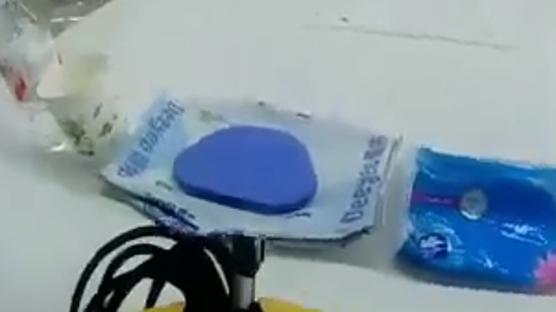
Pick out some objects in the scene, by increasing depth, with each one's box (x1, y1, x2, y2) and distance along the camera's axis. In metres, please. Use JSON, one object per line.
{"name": "blue oval sponge", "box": [174, 126, 318, 214], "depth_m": 0.281}
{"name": "paper cup", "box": [37, 54, 124, 155], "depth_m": 0.295}

